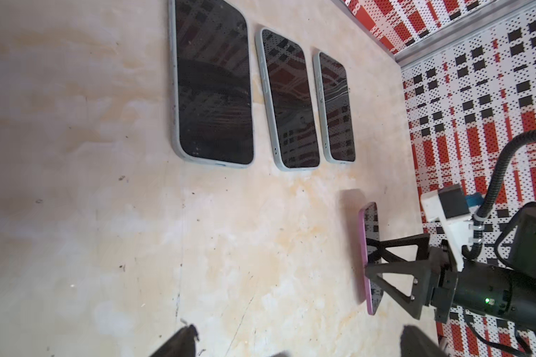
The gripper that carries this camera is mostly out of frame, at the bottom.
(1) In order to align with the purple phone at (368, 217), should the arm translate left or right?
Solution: right
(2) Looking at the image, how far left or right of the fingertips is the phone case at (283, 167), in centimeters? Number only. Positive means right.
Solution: -1.5
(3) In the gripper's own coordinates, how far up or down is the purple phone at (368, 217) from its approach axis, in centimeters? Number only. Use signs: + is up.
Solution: -8.8
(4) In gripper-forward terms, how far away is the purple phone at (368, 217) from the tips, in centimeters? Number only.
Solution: 24.7
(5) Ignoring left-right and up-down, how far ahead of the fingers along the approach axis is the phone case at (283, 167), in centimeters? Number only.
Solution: 19.3
